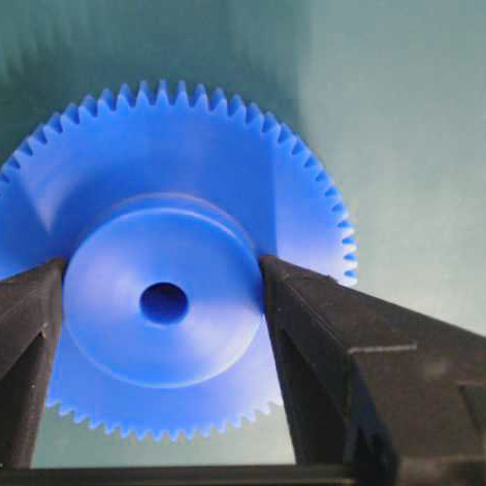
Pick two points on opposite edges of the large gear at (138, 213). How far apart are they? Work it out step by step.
Actual span ≈ 9.7 cm
Edge pixels: (69, 105), (265, 410)
Span in the image = √((265 − 69)² + (410 − 105)²) = 363 px
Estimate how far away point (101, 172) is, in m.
0.158
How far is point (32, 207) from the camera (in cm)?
16.2
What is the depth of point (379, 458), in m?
0.084
